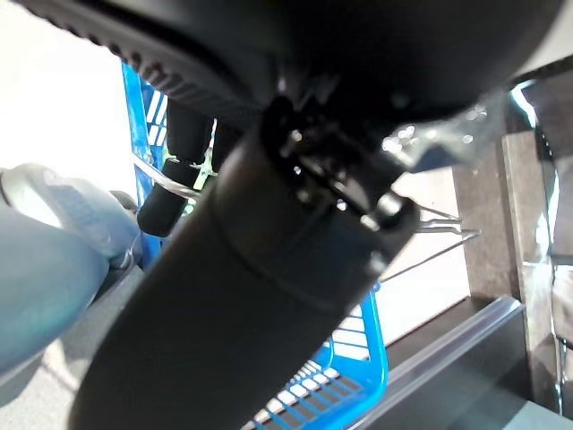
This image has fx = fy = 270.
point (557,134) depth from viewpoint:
28 in.
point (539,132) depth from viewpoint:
29 in.
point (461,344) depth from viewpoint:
24 in.
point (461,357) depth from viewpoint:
24 in.
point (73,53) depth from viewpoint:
17 in.
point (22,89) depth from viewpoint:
15 in.
